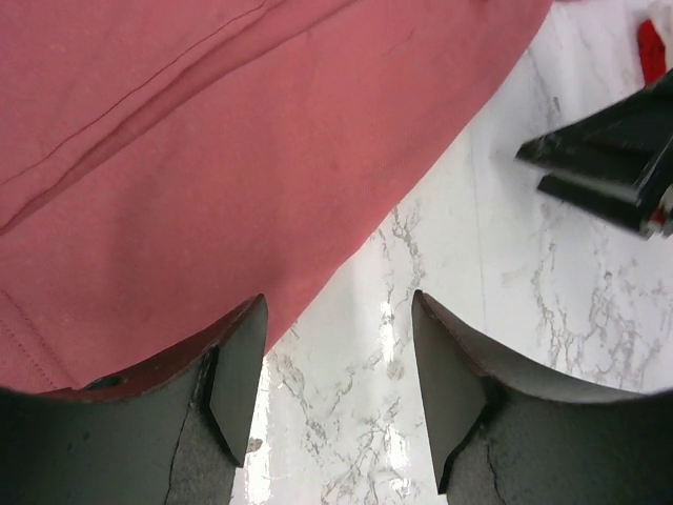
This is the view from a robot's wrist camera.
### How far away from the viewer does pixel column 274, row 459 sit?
Roughly 20.7 cm.

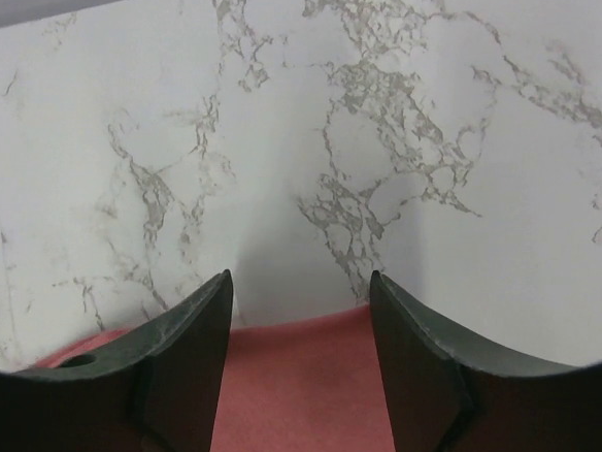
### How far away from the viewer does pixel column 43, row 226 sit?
Roughly 17.1 cm.

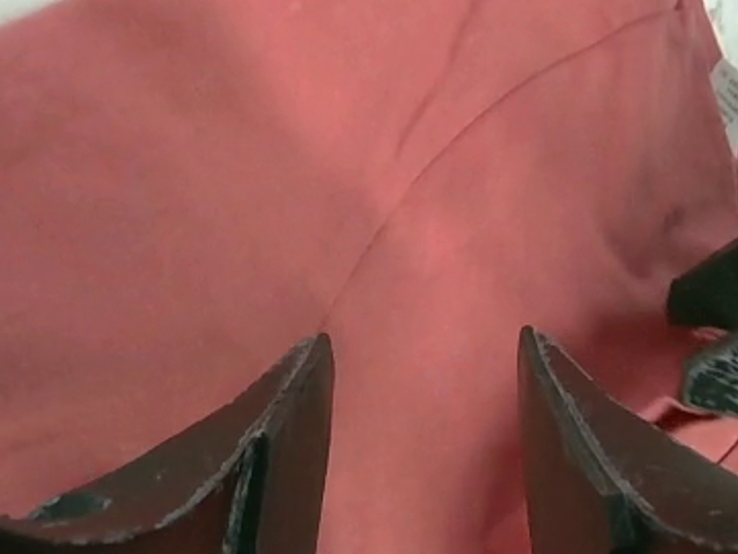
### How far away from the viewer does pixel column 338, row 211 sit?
Roughly 20.9 cm.

